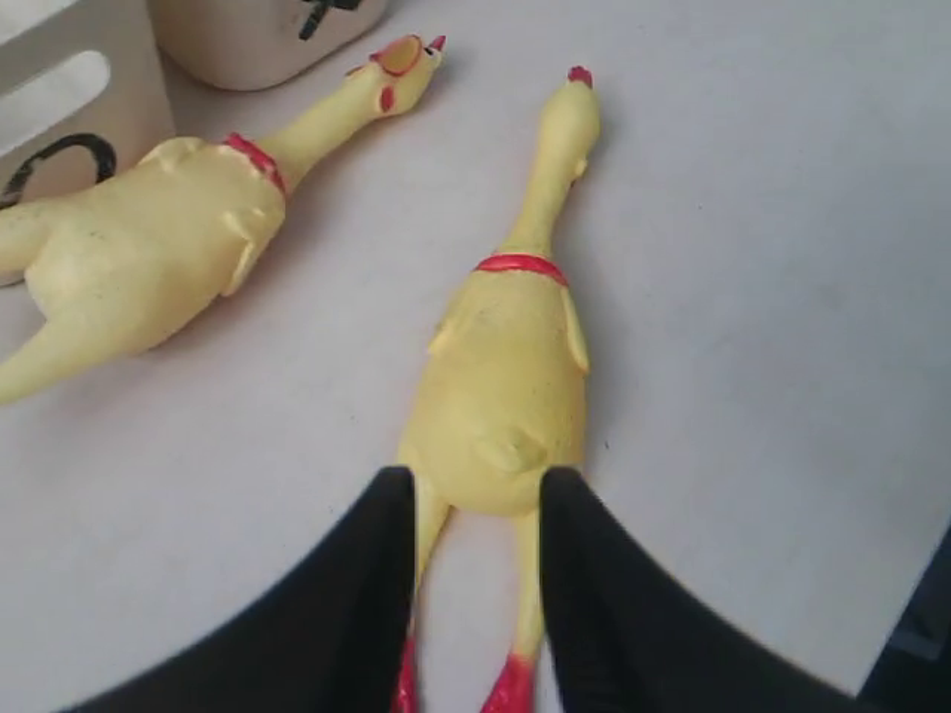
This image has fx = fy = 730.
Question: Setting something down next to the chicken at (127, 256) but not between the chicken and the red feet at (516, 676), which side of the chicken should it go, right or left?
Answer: left

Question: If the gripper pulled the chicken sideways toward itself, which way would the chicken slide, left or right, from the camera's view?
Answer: right

